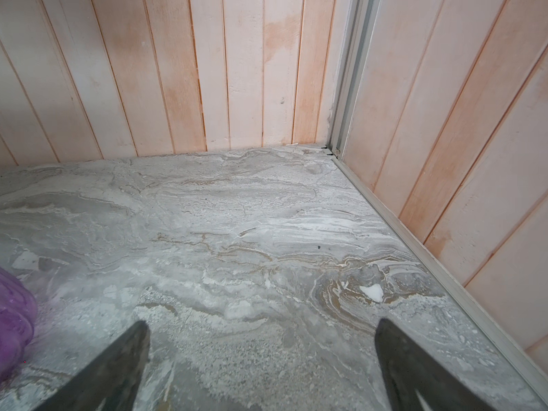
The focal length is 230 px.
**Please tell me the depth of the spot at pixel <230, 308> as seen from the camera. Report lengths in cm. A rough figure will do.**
21 cm from the camera.

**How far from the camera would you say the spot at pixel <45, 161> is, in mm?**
About 408 mm.

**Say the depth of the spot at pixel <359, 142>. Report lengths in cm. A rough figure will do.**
Somewhere near 47 cm.

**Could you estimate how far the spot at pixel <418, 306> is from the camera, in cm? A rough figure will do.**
Roughly 22 cm.

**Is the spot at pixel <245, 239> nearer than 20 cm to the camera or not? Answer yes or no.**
No

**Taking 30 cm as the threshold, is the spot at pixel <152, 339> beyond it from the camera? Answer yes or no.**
No

